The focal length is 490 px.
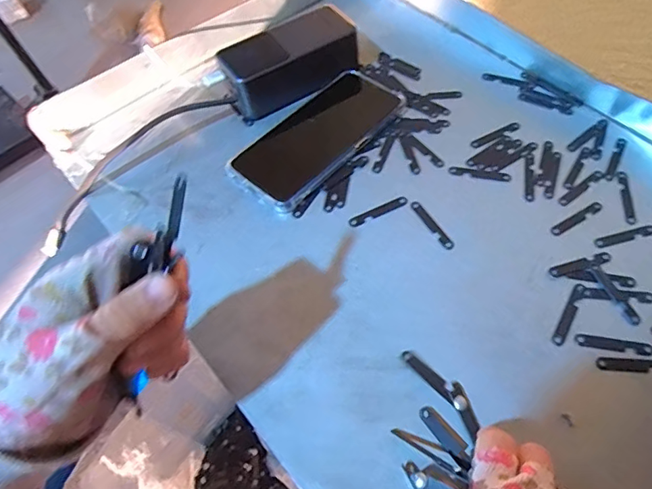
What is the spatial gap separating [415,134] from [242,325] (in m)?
0.22

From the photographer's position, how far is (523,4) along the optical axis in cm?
122.7

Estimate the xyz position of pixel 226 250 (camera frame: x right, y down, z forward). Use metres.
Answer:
(-0.077, 0.004, 0.393)

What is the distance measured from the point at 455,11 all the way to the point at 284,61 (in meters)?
0.21

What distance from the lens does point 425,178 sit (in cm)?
40.8

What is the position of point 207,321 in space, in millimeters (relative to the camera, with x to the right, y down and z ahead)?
(-82, 54, 361)

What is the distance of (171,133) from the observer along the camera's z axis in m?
0.46

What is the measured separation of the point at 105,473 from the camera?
49.8 cm

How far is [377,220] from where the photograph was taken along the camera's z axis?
0.39m

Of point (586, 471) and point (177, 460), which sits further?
point (177, 460)

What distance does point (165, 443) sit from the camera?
2.001 feet

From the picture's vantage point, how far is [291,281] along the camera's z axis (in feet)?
1.22

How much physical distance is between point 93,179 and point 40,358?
0.811ft

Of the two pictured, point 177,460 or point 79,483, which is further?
point 177,460

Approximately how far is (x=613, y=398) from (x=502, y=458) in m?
0.12

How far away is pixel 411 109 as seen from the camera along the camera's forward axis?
45.1cm

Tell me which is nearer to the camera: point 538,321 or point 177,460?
point 538,321

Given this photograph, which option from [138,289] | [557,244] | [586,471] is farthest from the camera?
[557,244]

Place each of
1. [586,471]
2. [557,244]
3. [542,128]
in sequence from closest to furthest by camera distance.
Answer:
1. [586,471]
2. [557,244]
3. [542,128]

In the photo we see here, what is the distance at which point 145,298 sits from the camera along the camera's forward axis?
23.9 cm

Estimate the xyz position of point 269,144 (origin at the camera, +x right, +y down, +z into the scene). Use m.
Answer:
(-0.055, -0.101, 0.496)

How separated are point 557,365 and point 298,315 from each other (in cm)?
18.0

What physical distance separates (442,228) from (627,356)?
0.16 metres
